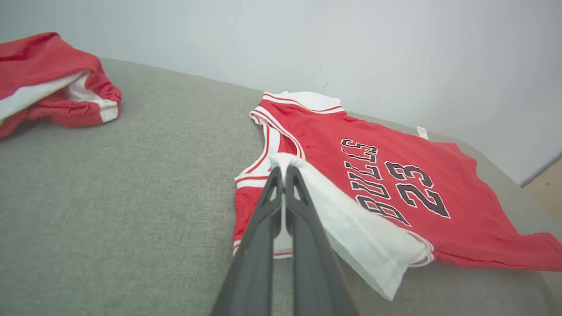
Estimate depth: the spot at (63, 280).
5.4 inches.
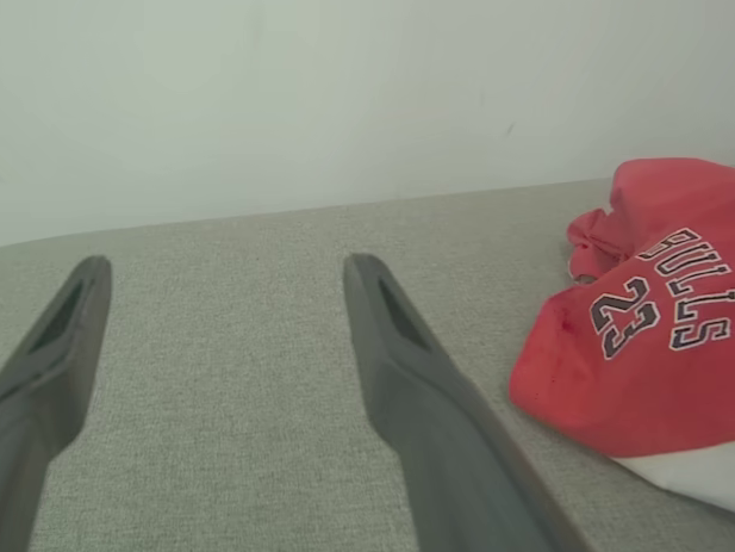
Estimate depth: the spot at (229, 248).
16.9 inches.
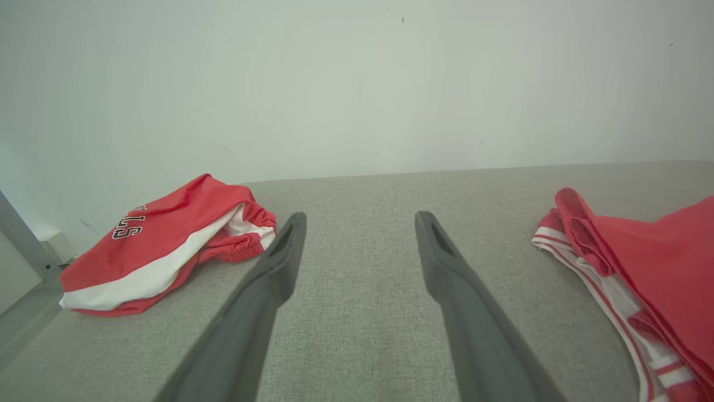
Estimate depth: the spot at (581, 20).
19.4 inches.
